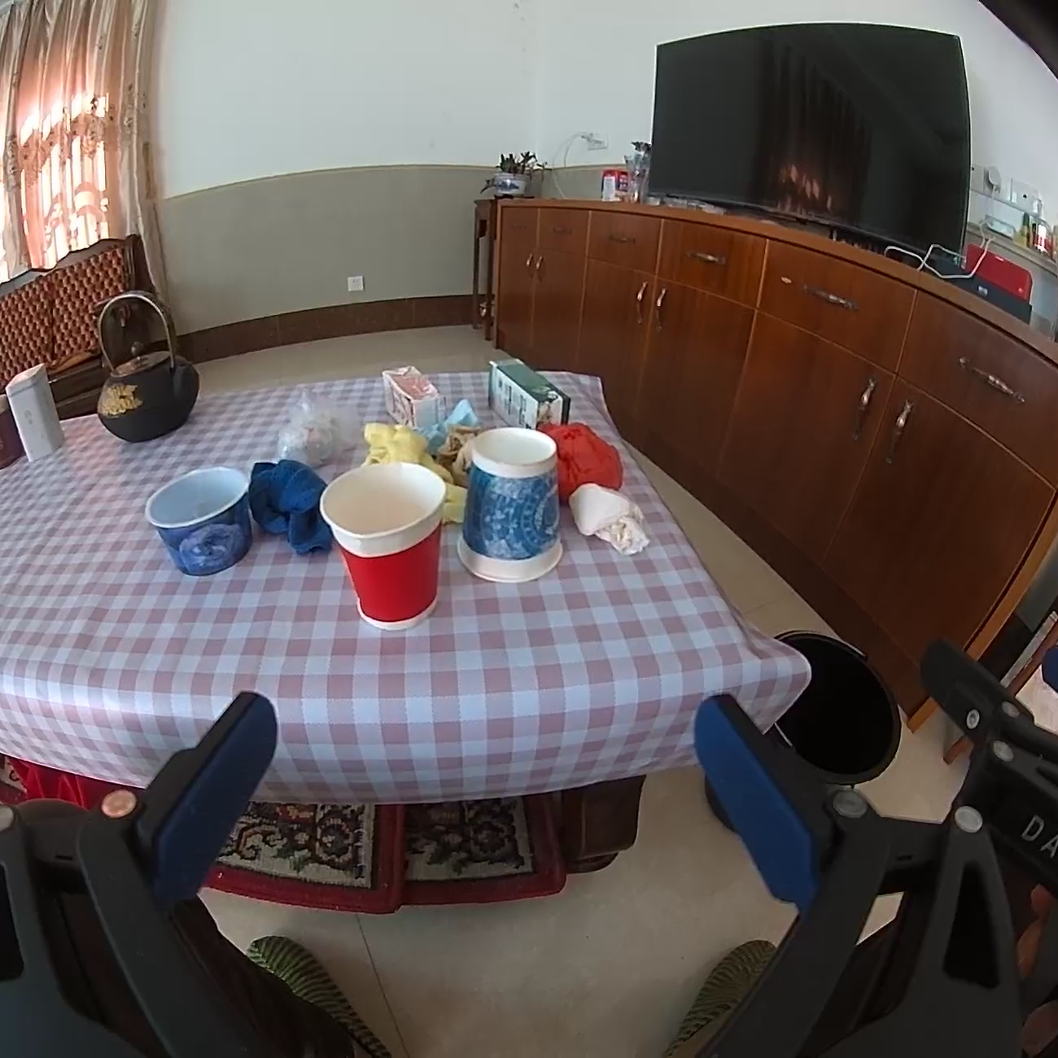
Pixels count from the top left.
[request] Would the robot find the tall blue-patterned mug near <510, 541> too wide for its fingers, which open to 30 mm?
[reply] Yes
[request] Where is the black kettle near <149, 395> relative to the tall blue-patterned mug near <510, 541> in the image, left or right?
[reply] Left
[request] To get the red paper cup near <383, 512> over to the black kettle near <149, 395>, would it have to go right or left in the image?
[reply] Left
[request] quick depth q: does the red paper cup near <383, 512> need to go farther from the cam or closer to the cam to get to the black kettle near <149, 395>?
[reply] Farther
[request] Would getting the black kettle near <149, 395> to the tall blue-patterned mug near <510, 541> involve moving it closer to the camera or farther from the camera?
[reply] Closer
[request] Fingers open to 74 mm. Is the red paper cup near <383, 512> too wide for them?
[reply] No
